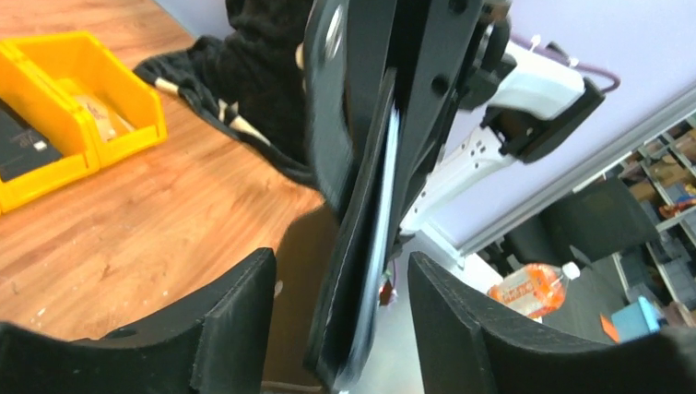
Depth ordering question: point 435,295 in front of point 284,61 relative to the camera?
Yep
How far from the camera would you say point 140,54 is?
71.8 cm or so.
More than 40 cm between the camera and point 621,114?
Yep
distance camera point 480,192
Depth: 91.0 cm.
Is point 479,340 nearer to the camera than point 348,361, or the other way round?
The nearer one is point 479,340.
